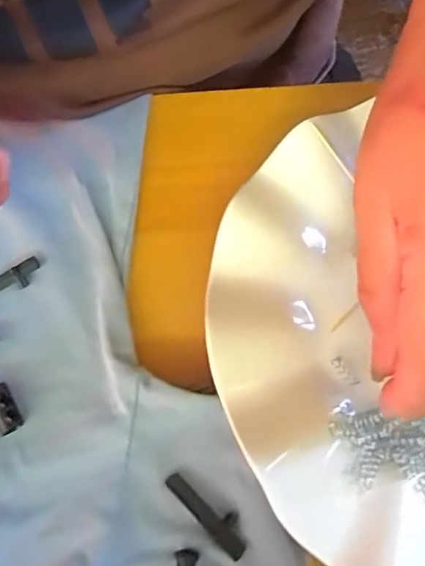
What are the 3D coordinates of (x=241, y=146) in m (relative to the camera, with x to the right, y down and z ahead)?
(0.014, -0.065, 0.244)

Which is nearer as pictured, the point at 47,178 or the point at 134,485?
the point at 134,485

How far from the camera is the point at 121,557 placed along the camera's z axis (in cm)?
20.4

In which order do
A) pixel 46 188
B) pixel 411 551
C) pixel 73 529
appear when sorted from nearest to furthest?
pixel 411 551
pixel 73 529
pixel 46 188

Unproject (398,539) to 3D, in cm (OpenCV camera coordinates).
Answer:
(6.1, 8.1, 18.9)

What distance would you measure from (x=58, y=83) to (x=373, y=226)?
0.483ft

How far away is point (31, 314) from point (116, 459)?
68 millimetres

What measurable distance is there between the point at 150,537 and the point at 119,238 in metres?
0.113

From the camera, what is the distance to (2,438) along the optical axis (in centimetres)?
21.9

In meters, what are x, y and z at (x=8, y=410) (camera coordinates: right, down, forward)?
(-0.078, 0.047, 0.218)

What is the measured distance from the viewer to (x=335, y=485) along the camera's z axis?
0.643 feet

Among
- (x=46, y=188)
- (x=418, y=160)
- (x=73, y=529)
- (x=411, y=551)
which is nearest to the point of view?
(x=418, y=160)

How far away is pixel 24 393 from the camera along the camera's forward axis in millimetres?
222

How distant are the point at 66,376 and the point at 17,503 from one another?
4.6 cm

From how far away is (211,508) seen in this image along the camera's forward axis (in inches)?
8.18

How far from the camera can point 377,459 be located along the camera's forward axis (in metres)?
0.201

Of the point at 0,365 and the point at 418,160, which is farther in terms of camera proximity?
the point at 0,365

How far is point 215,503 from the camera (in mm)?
208

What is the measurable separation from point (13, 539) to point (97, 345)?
71 mm

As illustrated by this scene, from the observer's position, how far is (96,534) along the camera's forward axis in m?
0.206

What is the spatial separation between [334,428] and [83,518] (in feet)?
0.313

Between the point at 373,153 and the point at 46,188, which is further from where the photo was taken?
the point at 46,188

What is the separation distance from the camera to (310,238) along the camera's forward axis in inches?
8.68
